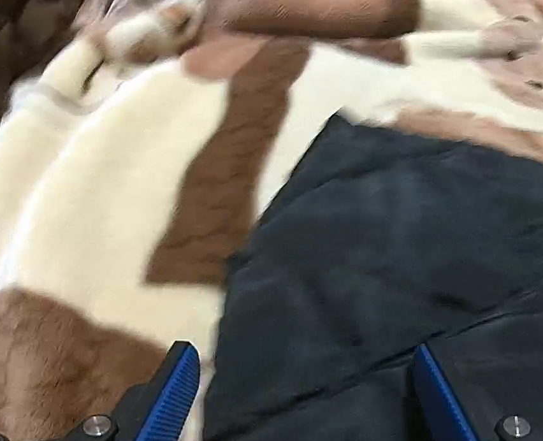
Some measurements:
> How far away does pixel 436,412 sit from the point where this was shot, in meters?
0.083m.
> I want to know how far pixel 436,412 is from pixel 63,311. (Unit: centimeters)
20.6cm.
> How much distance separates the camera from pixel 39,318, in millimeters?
199mm.
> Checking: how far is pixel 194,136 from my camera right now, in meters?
0.316m.
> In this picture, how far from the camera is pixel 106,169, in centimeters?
28.1cm.
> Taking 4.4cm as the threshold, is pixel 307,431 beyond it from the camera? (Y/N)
Y.
